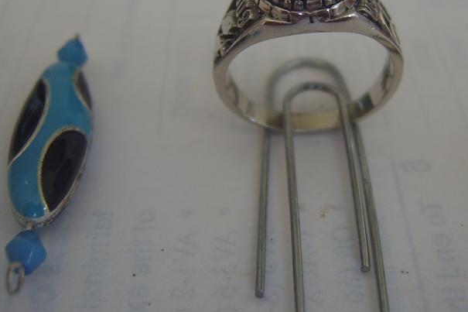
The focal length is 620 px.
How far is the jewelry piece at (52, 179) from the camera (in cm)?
7.7
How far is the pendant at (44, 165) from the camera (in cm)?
7.7
